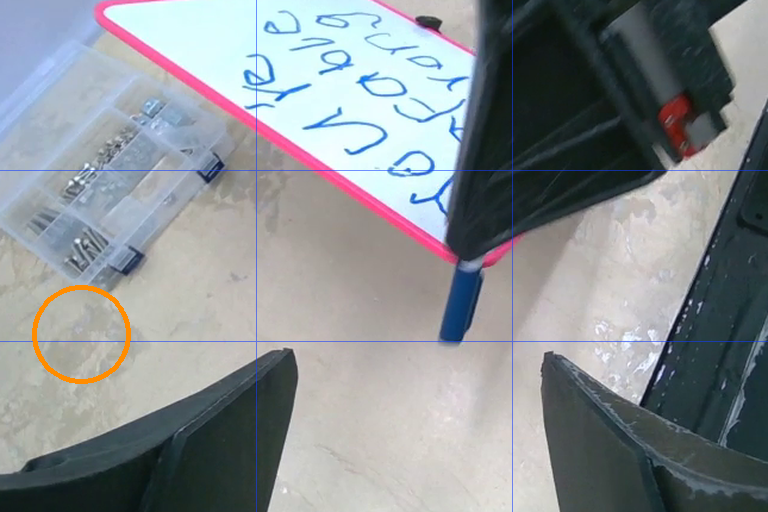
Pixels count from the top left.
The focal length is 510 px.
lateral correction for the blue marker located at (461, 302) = right
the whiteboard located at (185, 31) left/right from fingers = left by 7.1in
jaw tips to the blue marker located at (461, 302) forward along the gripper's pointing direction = 2.3in
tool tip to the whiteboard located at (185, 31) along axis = 12.0in
